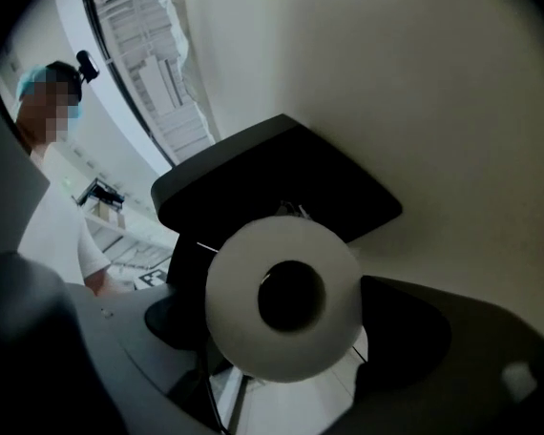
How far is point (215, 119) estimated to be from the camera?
350 millimetres

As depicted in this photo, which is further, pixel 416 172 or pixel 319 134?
pixel 319 134

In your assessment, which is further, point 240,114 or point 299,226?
point 240,114

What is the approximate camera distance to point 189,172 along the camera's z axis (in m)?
0.071

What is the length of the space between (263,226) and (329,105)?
79 millimetres

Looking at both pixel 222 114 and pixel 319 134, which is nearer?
pixel 319 134

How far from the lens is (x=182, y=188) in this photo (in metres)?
0.067

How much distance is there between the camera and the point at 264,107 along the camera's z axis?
11.3 centimetres

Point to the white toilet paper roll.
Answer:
[246, 334]

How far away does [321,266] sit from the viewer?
8.5cm

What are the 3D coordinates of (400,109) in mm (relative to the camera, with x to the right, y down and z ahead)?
(49, -42, 34)

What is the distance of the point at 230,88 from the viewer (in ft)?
0.488

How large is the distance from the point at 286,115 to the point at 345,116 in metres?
0.046

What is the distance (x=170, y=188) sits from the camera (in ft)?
0.222

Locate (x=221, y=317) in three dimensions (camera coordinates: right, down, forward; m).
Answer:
(-0.029, 0.057, 0.073)

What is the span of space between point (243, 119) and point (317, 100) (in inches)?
5.71

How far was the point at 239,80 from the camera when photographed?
0.119 meters

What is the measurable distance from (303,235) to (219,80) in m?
0.263
